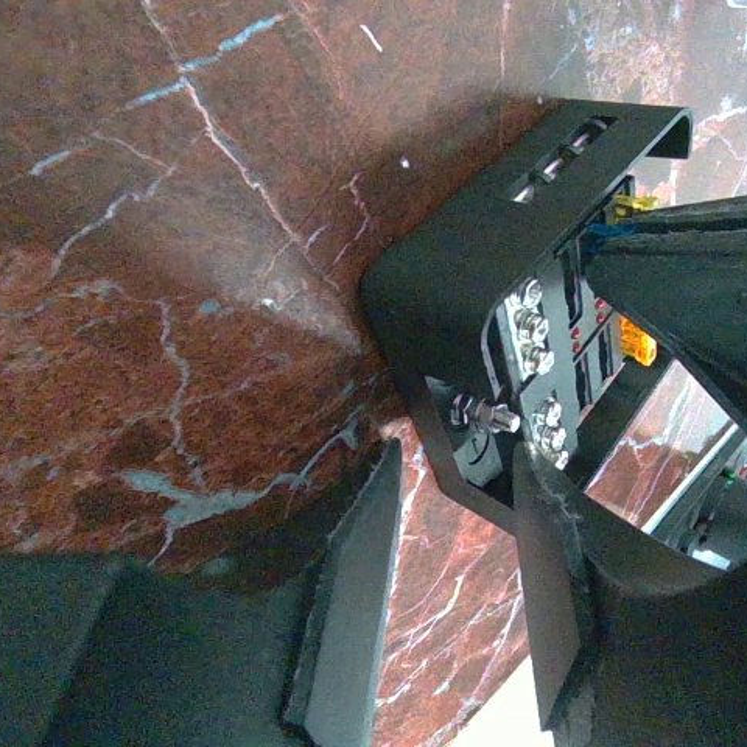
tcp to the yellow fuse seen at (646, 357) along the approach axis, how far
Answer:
Projected onto the approach axis, the distance from the fingertips to the yellow fuse seen at (646, 357) comes to 0.036 m.
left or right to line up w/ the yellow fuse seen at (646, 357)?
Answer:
The lateral correction needed for the yellow fuse seen at (646, 357) is to the right.
